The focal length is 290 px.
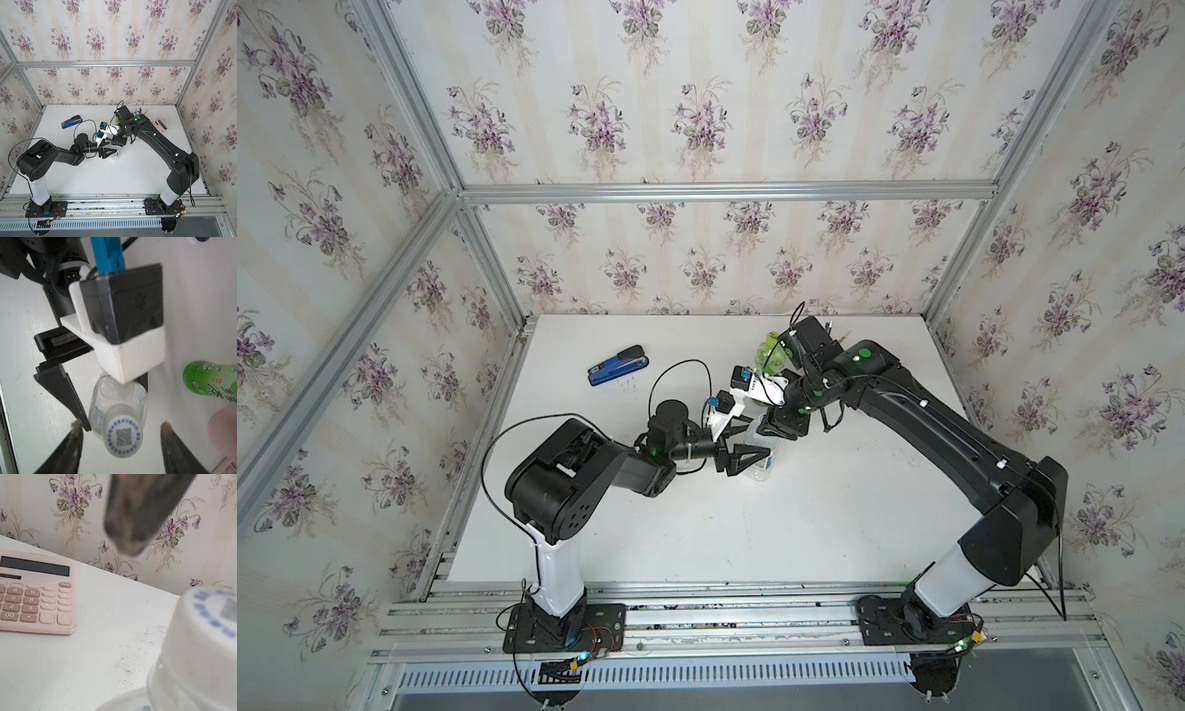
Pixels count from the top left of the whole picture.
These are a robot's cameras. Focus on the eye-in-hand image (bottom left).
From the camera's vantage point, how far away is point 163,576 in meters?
0.67

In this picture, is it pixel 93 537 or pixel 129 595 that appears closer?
pixel 129 595

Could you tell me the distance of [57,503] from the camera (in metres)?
0.69

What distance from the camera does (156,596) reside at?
0.56m

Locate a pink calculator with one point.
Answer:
(31,599)

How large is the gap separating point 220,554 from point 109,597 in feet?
0.89

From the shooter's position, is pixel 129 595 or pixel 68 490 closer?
pixel 129 595

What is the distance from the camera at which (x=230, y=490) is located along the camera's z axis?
0.58 metres

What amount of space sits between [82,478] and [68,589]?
0.29 meters

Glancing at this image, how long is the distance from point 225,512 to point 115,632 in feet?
1.14

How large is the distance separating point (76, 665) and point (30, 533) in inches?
17.91

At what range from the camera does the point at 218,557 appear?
0.62 metres

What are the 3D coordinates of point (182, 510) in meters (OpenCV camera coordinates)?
(0.137, -0.156, 0.614)

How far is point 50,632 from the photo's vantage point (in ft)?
1.25

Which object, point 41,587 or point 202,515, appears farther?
point 202,515

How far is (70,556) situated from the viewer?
71.5cm

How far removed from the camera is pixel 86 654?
0.36 metres

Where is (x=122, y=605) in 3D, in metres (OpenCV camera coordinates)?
(0.010, 0.023, 0.501)
